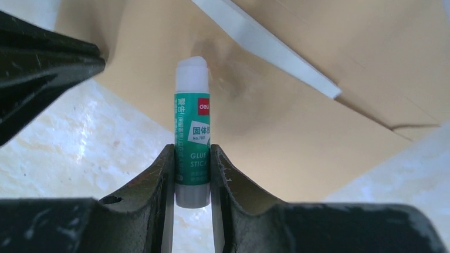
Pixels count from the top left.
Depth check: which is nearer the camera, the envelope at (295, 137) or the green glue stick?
The green glue stick.
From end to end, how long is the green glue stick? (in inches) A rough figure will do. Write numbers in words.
Three inches.
